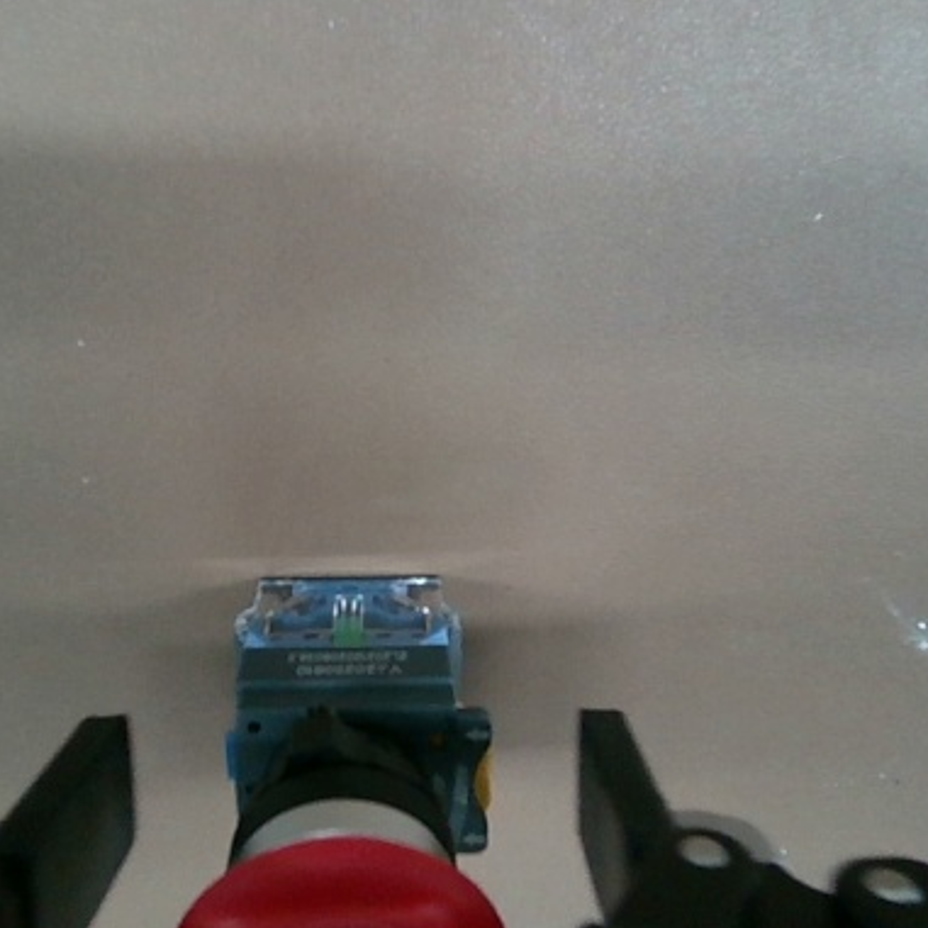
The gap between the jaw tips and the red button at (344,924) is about 68 mm.
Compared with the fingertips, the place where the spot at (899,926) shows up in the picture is lower.
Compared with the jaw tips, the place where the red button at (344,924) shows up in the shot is lower.
